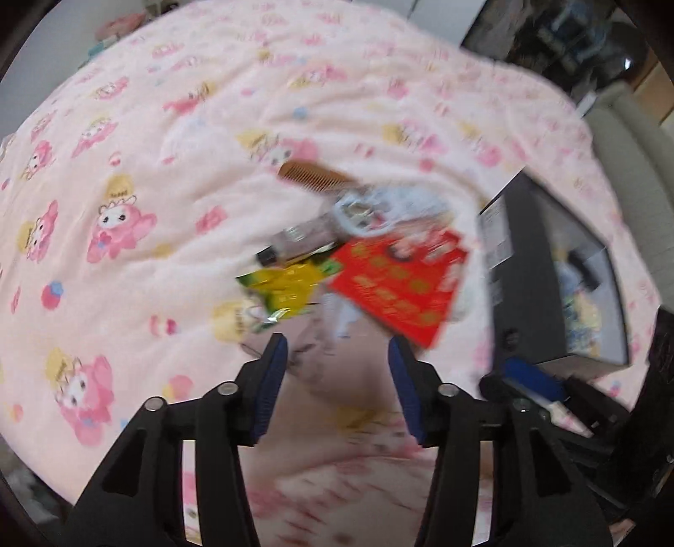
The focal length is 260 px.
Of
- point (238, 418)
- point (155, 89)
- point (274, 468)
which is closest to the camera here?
point (238, 418)

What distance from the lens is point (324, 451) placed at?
16.2 centimetres

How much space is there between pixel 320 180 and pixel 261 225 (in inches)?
3.28

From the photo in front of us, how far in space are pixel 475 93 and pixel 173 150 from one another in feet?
2.342

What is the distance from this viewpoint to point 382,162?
292 millimetres

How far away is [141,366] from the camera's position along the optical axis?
152 millimetres

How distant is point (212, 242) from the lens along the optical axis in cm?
20.5

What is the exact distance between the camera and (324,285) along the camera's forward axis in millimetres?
184

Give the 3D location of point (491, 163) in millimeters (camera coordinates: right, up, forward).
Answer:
(271, 197, 358)

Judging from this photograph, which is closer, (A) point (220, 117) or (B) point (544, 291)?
(B) point (544, 291)

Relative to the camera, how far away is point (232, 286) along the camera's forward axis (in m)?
0.196

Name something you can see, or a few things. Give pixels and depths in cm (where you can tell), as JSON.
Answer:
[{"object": "grey padded headboard", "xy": [632, 139]}, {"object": "yellow wrapper", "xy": [287, 286], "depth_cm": 20.3}, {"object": "dark tube", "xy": [303, 240], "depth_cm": 21.9}, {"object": "red packet", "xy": [400, 282], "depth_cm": 19.6}, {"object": "pink cartoon-print bedspread", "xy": [127, 168], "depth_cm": 19.2}, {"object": "black box", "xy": [501, 253], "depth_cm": 26.1}]

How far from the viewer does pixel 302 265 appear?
0.698ft

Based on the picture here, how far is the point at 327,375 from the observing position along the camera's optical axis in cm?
16.5

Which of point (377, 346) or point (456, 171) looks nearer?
point (377, 346)

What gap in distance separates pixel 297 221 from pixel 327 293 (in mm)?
86

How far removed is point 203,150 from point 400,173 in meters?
0.228

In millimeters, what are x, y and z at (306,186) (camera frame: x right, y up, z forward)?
(-29, 92, 252)
